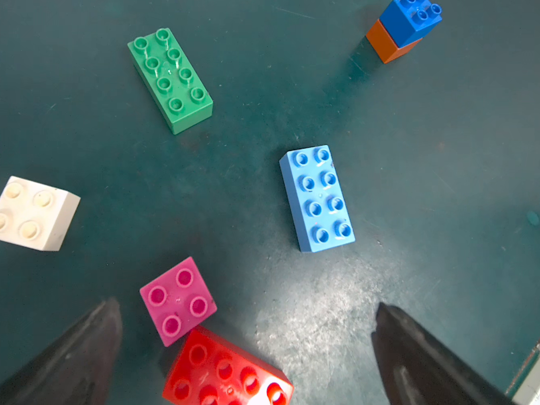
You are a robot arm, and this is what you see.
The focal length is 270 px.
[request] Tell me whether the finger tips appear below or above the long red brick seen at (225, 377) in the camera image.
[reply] above
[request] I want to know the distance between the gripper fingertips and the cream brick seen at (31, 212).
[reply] 130 millimetres
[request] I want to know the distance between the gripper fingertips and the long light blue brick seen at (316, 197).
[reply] 97 millimetres
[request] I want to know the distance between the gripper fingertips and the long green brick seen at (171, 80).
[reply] 142 millimetres
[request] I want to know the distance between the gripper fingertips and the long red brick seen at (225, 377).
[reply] 65 millimetres
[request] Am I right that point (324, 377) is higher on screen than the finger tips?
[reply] no
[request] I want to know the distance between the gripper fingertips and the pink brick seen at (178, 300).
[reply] 64 millimetres
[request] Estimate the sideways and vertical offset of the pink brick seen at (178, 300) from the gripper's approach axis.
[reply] left 38 millimetres and down 36 millimetres
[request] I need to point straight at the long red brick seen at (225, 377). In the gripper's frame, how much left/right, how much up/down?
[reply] left 12 millimetres and down 62 millimetres
